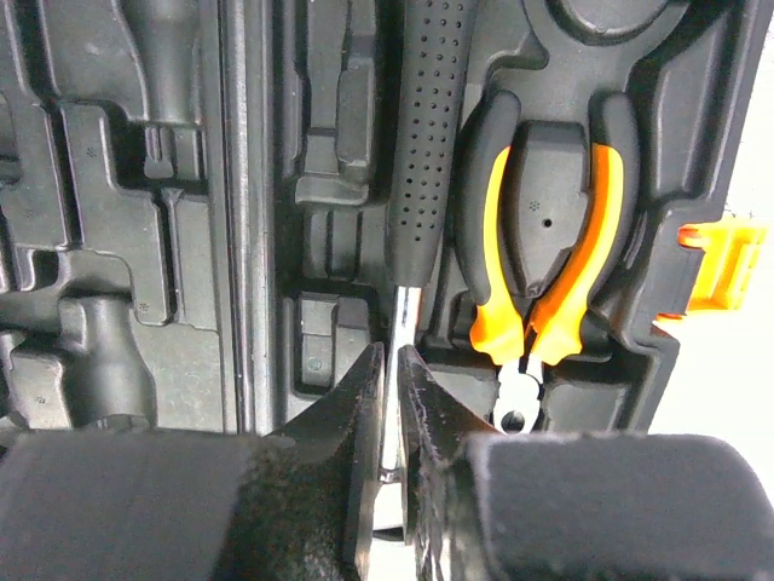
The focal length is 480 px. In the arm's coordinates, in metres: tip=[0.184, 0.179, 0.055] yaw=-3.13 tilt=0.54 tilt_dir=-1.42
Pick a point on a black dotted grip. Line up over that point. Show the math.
Black dotted grip: at (439, 24)
Spot straight below the gripper: (394, 332)
Offset right in the image ≈ 0.013 m
Offset up in the image ≈ 0.096 m
Image right, in the arm's axes = (cos(yaw), sin(yaw)) = (cos(-3.13), sin(-3.13)) = (-1.000, -0.012)
Image up, in the arm's axes = (-sin(yaw), cos(yaw)) = (0.012, -1.000)
Move = offset right × image right + offset up × image up = 0.013 × (-1.000, -0.012) + 0.096 × (0.012, -1.000) = (-0.012, -0.096) m
New position = tip + move = (0.184, 0.179) + (-0.012, -0.096) = (0.172, 0.083) m
Distance to move = √((-0.012)² + (-0.096)²) = 0.097 m
Lined up to begin with (within 0.02 m)? 0.097 ≥ 0.02, so no
